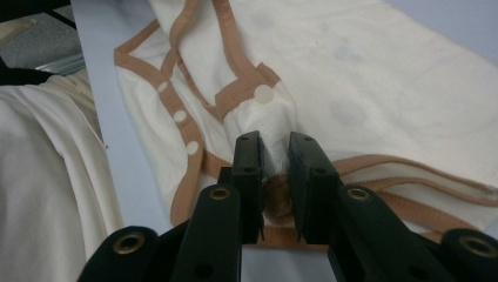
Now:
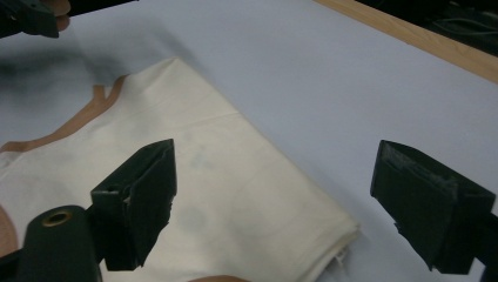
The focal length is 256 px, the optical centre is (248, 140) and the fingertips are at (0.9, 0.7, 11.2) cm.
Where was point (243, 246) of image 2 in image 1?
[422, 144]
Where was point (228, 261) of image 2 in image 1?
[406, 156]
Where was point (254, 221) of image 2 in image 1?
[430, 120]
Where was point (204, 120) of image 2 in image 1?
[341, 11]
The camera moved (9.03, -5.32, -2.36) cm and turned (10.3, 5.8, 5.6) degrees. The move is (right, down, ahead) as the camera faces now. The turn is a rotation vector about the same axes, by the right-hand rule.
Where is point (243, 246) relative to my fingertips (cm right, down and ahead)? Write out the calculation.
In image 1: (422, 144)
Lens distortion: small
Without the rotation = (422, 144) rotated by (-10.3, -5.8, -5.6) degrees = (390, 174)
Shift in x = 390 - 243 = 147 px
Pixels from centre = 390 - 248 = 142 px
Depth = (focal length * move right - pixels from centre * move ahead) / shift = (256 * 9.03 - 142 * (-2.36)) / 147 = (2311.68 - (-335.12)) / 147 = 2646.8 / 147 = 18.0 cm
Right of the camera = (x - centre x) * depth / focal length = (243 - 248) * 18.0 / 256 = -0.4 cm
Down from the camera = (y - centre y) * depth / focal length = (246 - 140) * 18.0 / 256 = 7.5 cm
From the fingertips = (right, down, depth) - fingertips = (-0.4, 7.5, 18.0) - (0.9, 0.7, 11.2) = (-1.3, 6.8, 6.8) cm
Is that point where the fingertips would close? no
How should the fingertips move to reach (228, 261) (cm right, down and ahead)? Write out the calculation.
In image 1: (406, 156)
Lens distortion: small
Without the rotation = (406, 156) rotated by (-10.3, -5.8, -5.6) degrees = (378, 187)
Shift in x = 378 - 228 = 150 px
Pixels from centre = 378 - 248 = 130 px
Depth = (focal length * move right - pixels from centre * move ahead) / shift = (256 * 9.03 - 130 * (-2.36)) / 150 = (2311.68 - (-306.8)) / 150 = 2618.48 / 150 = 17.5 cm
Right of the camera = (x - centre x) * depth / focal length = (228 - 248) * 17.5 / 256 = -1.4 cm
Down from the camera = (y - centre y) * depth / focal length = (261 - 140) * 17.5 / 256 = 8.3 cm
From the fingertips = (right, down, depth) - fingertips = (-1.4, 8.3, 17.5) - (0.9, 0.7, 11.2) = (-2.3, 7.6, 6.3) cm
Is that point where the fingertips would close? no
